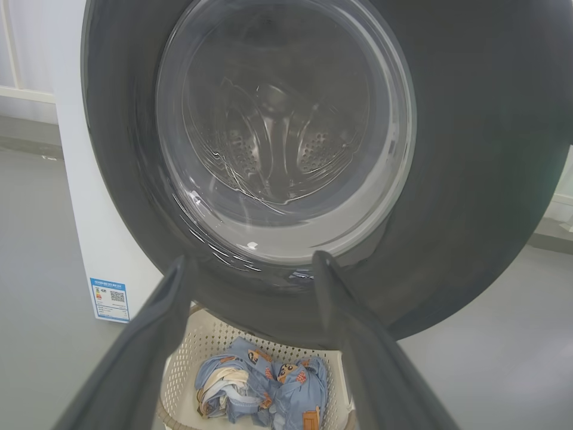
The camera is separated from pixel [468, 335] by 81 cm.
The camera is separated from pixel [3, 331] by 51 cm.
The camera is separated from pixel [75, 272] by 69 cm.
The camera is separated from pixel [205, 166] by 45 cm.
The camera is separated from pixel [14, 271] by 65 cm.
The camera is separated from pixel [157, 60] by 35 cm.
